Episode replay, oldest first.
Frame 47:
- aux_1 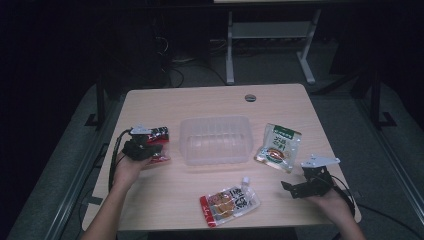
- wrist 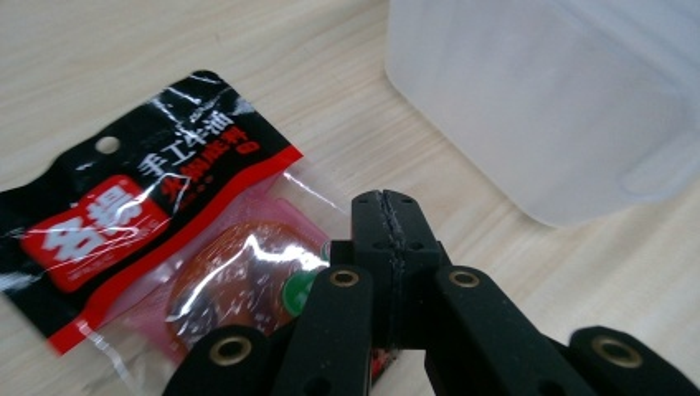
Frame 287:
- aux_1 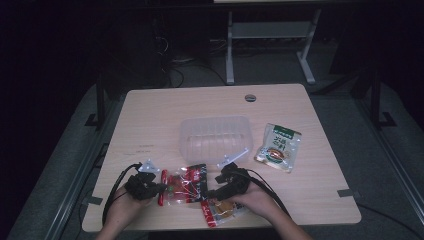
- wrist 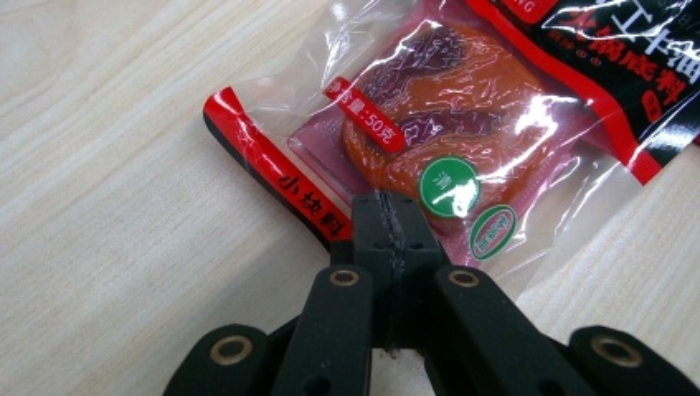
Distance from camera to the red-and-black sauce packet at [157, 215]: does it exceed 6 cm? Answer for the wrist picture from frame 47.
Yes
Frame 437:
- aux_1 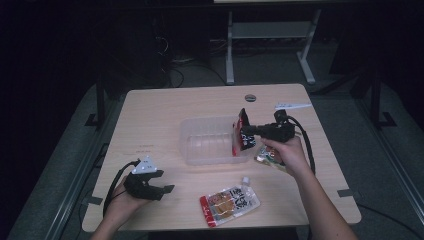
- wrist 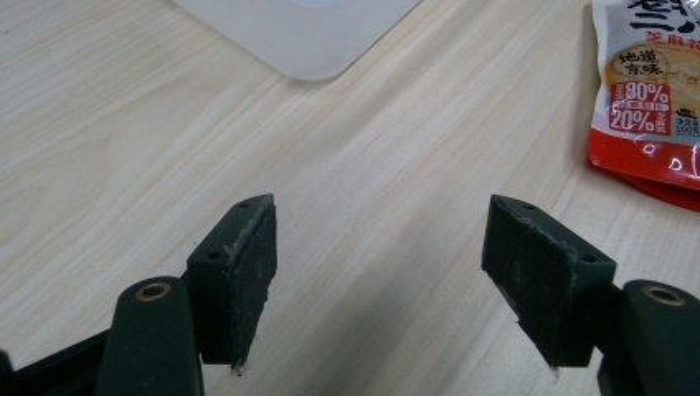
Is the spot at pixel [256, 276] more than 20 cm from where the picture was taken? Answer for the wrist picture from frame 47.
No
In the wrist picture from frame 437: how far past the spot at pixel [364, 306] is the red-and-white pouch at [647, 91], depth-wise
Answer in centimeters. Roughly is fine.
I'd say 3 cm.
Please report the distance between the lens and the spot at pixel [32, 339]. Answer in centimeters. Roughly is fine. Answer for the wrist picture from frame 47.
14 cm from the camera.
